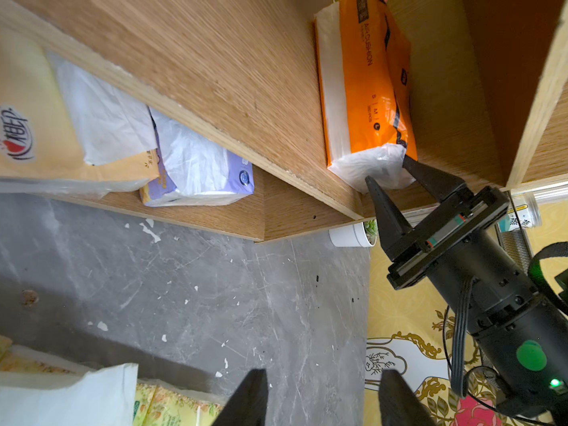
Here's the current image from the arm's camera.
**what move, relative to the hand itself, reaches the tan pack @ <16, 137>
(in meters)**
0.166 m left, 0.066 m up and 0.091 m forward, gripper frame.

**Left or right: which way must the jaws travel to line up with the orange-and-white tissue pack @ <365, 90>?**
Looks like right.

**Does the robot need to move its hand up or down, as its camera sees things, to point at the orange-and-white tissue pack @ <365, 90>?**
The answer is up.

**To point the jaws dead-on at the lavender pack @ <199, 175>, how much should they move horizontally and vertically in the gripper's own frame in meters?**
I'd say 0.097 m left and 0.029 m up.

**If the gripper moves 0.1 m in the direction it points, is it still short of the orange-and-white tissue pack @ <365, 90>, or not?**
yes

